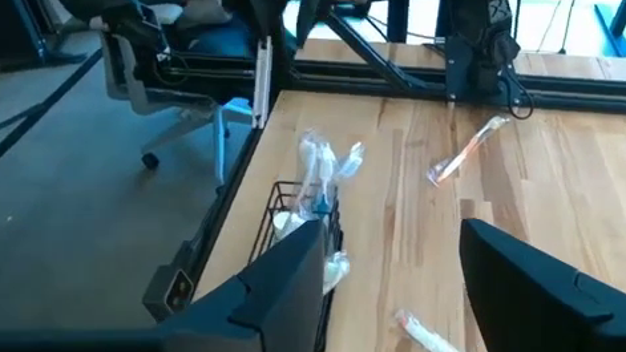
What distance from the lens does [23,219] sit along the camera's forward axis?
1.75 metres

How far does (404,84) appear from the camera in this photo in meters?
0.73

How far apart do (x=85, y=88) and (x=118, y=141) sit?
0.53 m

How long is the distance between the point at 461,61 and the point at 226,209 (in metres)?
0.49

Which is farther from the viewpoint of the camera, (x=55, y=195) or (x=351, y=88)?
(x=55, y=195)

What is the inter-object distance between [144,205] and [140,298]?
0.41 meters

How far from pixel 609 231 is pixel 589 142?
6.88 inches

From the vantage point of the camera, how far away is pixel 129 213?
1.71 m

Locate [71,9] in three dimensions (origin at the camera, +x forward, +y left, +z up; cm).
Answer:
(124.4, 66.8, 46.4)

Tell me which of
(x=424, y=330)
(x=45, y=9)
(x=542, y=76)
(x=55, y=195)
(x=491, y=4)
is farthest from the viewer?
(x=45, y=9)

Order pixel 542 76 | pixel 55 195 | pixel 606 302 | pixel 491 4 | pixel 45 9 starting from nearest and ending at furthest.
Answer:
pixel 606 302 < pixel 491 4 < pixel 542 76 < pixel 55 195 < pixel 45 9

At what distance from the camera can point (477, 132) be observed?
67.3 centimetres

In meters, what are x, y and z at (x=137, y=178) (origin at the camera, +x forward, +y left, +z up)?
(1.836, 0.710, -0.008)

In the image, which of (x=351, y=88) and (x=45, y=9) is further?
(x=45, y=9)

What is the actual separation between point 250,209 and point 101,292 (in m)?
1.12

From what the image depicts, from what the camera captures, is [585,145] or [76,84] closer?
[585,145]

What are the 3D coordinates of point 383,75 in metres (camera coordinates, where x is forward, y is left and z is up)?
(0.725, -0.122, 0.174)

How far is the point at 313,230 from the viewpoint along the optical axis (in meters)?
0.10

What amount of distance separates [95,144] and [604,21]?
288.9cm

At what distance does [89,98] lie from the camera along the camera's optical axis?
224.8 centimetres

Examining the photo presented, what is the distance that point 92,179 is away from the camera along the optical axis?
1.86 metres

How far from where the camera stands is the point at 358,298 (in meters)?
0.50

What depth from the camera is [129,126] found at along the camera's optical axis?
6.770 feet
